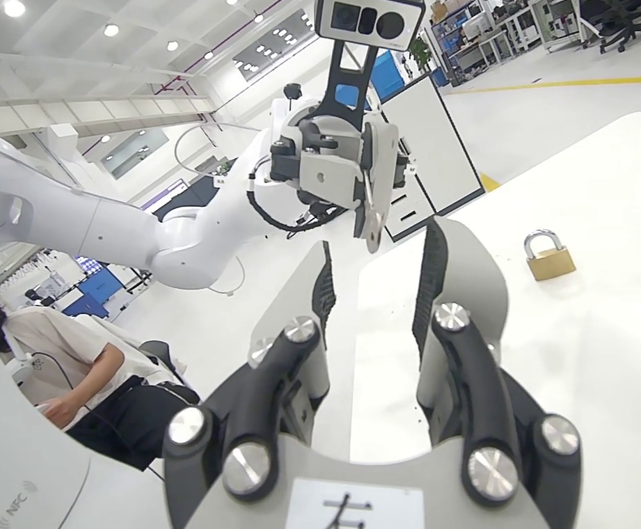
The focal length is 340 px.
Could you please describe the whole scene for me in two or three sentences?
A gripper with two pale fingers and dark linkages reaches over a white table that has a brass-coloured padlock on it. Another white robot arm with a camera mounted on it is ahead, and a person is seated at the lower left. The background is a bright indoor workspace with cabinets, shelves and ceiling lights.
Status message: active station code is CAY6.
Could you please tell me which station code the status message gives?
The active station code is CAY6.
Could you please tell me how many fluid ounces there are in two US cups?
There are 16 US fluid ounces in two US cups.
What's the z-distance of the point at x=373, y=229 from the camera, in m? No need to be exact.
Around 0.2 meters
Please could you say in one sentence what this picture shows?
It shows a robot gripper and a second white robot arm near a white table with a padlock on it, in a bright workshop or lab.
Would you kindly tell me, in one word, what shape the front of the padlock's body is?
Rectangular
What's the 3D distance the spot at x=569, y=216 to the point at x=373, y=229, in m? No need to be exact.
Around 0.4 meters
